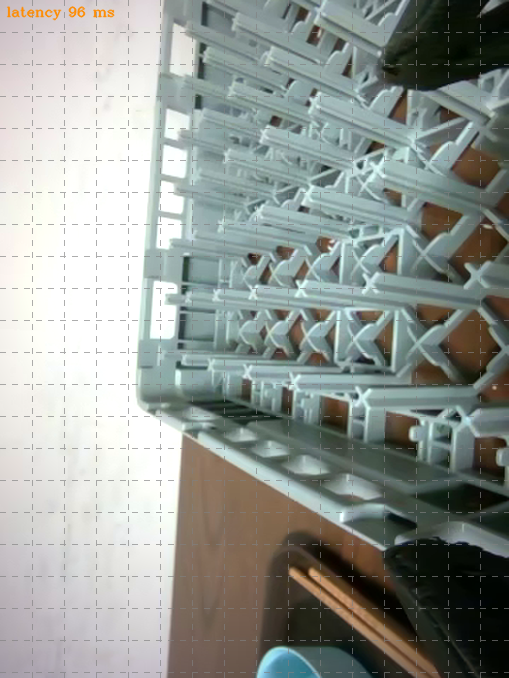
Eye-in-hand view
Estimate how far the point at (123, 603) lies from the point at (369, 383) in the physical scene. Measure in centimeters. 49 cm
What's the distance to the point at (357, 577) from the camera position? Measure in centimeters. 34 cm
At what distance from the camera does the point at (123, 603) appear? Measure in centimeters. 58 cm
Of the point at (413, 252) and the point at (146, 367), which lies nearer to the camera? the point at (413, 252)
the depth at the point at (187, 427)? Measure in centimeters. 36 cm
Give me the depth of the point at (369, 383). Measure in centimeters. 29 cm
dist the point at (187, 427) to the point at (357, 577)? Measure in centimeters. 17 cm
